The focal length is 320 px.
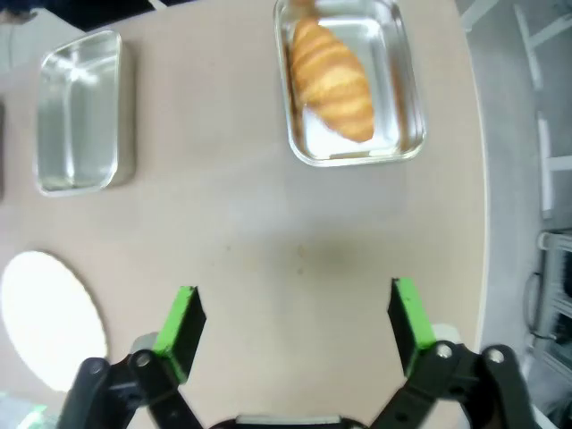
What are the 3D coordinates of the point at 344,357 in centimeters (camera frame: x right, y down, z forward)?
(6.7, 15.6, 34.5)

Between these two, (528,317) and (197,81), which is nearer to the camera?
(197,81)

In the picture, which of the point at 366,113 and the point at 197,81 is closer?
the point at 366,113

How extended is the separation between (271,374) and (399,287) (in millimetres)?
284

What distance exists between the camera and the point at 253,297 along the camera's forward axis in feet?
1.132

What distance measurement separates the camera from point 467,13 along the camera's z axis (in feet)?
2.091

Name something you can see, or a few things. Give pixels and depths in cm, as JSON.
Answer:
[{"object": "pan floor", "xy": [379, 94], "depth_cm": 31.7}]

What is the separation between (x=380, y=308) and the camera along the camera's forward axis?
337 millimetres

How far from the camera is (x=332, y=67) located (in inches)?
10.72

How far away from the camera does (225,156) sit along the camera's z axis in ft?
1.091

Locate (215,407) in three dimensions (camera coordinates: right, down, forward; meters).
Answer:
(-0.092, 0.243, 0.365)

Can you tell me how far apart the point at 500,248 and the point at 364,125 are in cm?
122.9

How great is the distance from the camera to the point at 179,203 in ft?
1.117

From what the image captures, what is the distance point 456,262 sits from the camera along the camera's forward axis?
1.068ft

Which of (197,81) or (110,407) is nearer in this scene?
(110,407)

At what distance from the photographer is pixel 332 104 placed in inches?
10.83

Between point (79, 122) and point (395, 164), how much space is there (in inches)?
14.96

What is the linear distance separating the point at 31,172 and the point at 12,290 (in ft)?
0.618
